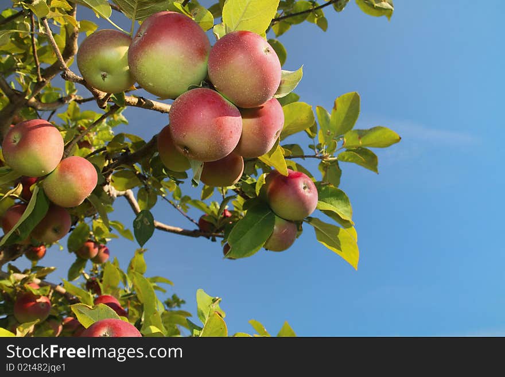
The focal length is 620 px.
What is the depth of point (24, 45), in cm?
99.2
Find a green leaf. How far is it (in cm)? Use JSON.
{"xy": [371, 138], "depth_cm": 76.3}
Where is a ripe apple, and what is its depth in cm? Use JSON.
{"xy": [169, 54], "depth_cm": 49.6}
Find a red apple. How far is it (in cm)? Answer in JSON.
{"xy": [204, 125], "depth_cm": 49.4}
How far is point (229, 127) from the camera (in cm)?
50.3
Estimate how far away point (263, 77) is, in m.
0.498
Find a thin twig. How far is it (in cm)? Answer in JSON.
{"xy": [35, 47], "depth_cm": 79.9}
